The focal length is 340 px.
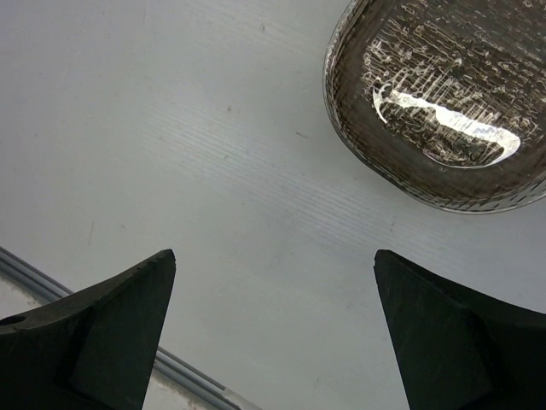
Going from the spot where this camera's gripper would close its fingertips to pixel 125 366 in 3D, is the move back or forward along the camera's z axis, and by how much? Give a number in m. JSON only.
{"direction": "back", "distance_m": 0.047}

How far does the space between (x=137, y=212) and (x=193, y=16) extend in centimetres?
18.0

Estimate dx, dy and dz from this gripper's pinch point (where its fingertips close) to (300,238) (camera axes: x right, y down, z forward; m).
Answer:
(0.021, 0.003, 0.129)

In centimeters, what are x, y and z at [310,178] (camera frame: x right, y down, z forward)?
(2.6, -2.2, 26.2)

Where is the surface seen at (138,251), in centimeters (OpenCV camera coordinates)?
(-13.9, 4.4, 33.6)

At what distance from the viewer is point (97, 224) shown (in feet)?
1.128

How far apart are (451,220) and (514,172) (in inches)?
2.27

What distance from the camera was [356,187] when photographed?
25.3 cm

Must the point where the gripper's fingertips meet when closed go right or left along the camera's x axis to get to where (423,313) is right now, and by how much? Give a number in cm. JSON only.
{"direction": "right", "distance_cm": 4.6}

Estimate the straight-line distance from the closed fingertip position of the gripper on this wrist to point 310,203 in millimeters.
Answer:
124

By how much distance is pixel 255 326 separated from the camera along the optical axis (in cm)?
31.5

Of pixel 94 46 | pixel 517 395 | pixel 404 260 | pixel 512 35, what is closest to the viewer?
pixel 517 395

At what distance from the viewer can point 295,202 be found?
0.270 metres

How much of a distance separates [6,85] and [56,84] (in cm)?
6.6

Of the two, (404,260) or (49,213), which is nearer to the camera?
(404,260)

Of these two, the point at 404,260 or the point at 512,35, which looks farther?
the point at 512,35

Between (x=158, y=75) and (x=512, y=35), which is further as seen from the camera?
(x=158, y=75)

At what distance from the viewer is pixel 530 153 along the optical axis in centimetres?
18.7

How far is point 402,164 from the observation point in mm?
207

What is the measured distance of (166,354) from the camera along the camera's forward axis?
1.189 feet

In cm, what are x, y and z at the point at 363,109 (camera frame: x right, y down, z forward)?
(5.3, -6.0, 20.8)

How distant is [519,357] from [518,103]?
180 millimetres

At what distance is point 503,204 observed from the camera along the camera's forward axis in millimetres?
187

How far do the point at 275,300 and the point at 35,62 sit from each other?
31.7 centimetres

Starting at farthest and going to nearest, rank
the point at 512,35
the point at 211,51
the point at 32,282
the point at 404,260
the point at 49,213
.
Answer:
the point at 32,282, the point at 49,213, the point at 211,51, the point at 512,35, the point at 404,260

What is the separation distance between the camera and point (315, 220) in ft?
0.884

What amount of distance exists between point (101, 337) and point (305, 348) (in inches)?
9.72
